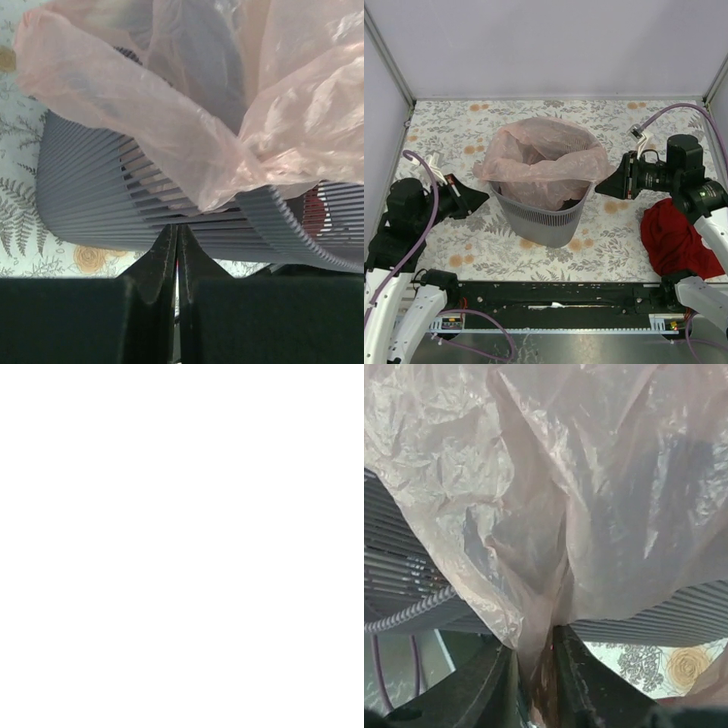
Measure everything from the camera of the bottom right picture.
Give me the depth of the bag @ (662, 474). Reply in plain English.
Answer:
115 millimeters from the camera.
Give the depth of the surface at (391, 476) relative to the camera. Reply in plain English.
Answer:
About 133 millimeters.
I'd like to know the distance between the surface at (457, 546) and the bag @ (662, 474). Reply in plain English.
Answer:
About 58 millimeters.
